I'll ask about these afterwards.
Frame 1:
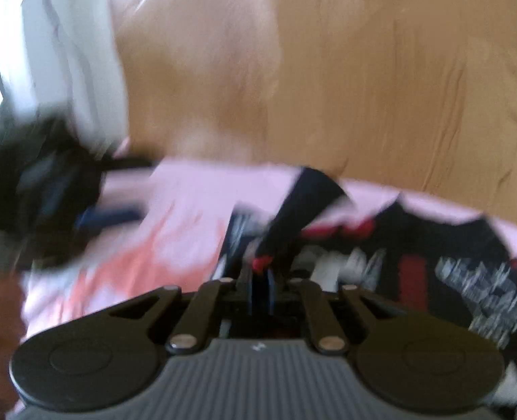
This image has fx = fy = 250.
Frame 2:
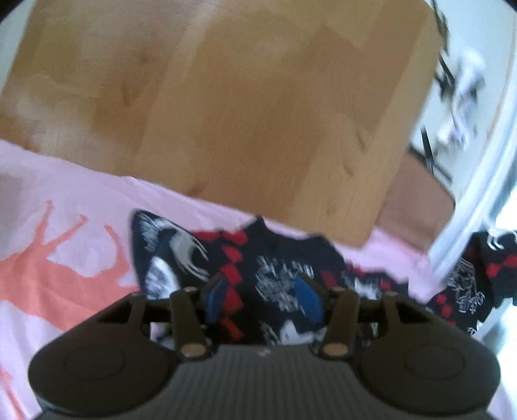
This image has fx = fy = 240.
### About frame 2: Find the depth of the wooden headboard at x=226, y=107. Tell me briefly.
Somewhere near 30.1 cm.

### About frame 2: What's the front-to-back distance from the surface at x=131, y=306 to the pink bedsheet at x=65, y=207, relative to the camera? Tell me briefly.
Roughly 10.9 cm farther from the camera.

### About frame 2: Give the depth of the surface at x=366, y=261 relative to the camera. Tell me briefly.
Approximately 42.1 cm.

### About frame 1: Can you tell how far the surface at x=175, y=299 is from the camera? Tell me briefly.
Depth: 7.9 cm.

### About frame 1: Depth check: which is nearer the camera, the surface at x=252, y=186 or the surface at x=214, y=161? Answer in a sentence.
The nearer one is the surface at x=252, y=186.

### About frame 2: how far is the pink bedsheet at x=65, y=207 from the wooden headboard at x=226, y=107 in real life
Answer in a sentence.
I get 24.0 cm.

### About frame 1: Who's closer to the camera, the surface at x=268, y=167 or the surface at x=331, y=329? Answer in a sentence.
The surface at x=331, y=329 is nearer the lens.

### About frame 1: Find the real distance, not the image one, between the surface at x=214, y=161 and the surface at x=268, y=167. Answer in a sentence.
That's roughly 9.4 cm.

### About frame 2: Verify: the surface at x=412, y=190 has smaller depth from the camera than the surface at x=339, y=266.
No

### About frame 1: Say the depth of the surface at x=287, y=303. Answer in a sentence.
I'd estimate 8.6 cm.

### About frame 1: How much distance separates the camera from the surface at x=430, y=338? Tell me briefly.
Estimated at 5.0 cm.

